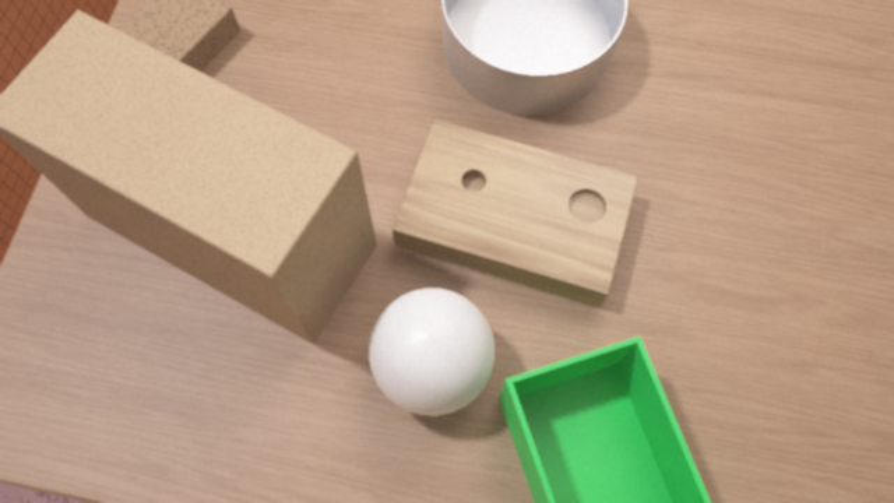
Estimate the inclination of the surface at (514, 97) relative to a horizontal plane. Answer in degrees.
88°.
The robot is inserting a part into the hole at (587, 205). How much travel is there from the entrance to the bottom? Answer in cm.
0.6 centimeters.
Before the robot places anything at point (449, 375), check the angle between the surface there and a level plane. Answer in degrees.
38°.
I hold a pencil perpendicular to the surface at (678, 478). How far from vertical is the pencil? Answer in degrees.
90°.
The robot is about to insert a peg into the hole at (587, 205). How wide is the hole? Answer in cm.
2.2 centimeters.
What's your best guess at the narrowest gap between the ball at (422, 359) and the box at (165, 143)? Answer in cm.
3.2 centimeters.
